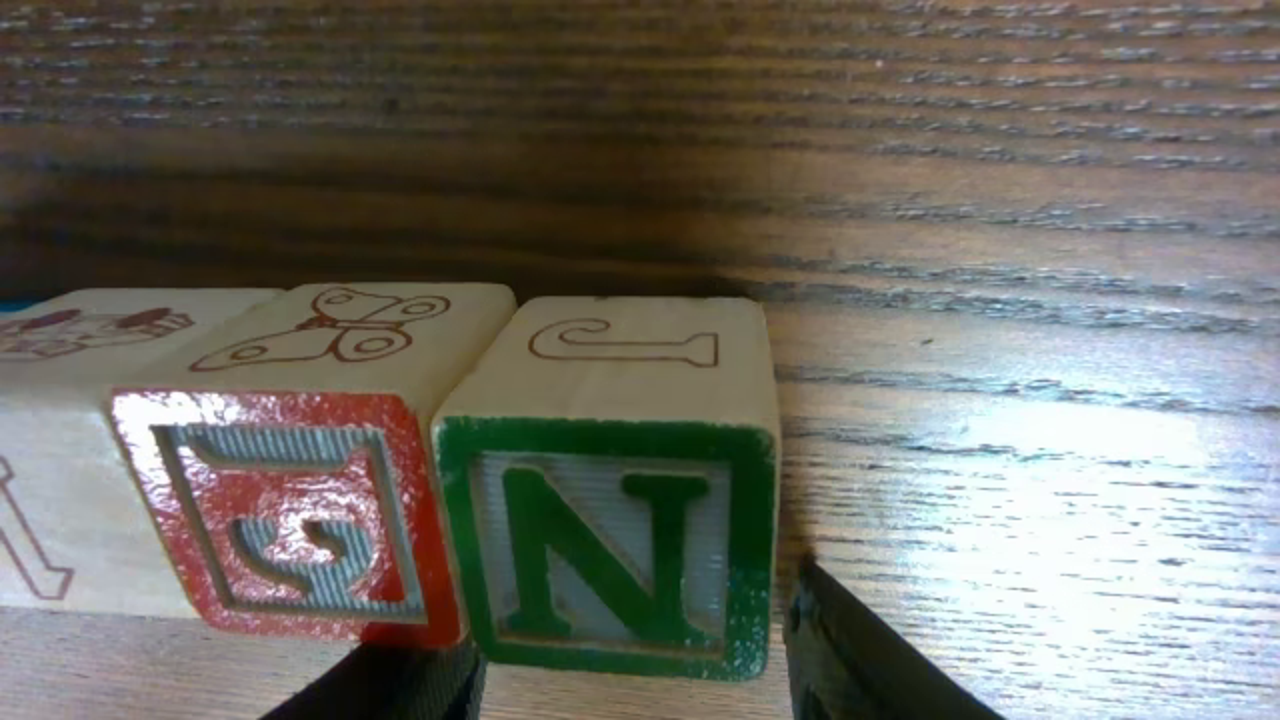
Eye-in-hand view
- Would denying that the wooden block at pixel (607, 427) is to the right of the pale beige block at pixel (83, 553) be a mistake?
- Yes.
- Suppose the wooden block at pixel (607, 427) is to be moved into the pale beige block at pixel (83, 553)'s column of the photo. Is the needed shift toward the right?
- No.
